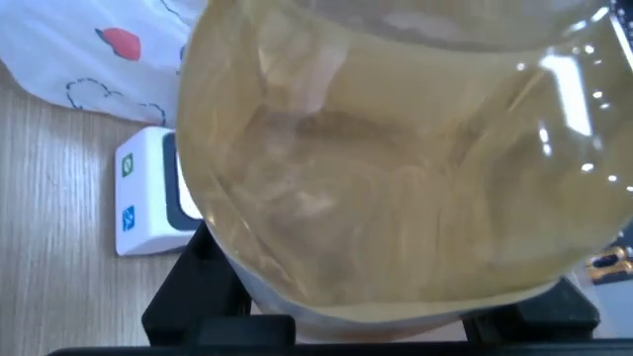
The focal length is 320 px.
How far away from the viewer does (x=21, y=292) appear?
200mm

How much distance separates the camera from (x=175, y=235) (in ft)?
0.763

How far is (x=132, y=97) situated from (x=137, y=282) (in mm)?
152

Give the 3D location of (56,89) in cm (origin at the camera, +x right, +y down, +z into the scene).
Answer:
(-20.0, -6.7, 24.6)

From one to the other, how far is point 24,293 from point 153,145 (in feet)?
0.402

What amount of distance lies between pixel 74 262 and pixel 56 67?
0.144m

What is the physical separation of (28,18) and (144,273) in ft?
0.655

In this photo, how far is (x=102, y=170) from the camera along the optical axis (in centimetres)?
26.4

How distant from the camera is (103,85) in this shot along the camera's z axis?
257 mm

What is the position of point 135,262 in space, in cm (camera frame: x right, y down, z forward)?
(-14.5, 6.8, 25.7)

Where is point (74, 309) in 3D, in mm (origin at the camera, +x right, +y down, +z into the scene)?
(-164, 89, 216)

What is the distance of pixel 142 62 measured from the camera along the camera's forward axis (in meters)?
0.250

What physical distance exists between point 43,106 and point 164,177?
11.2 centimetres

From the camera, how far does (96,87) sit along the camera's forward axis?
10.11 inches

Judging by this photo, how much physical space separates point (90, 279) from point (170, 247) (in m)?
0.056

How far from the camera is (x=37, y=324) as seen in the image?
0.200 m

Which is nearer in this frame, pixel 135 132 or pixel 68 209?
pixel 68 209

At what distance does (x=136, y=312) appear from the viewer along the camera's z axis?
9.63 inches

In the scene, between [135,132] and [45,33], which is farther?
[135,132]

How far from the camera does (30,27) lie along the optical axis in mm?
224
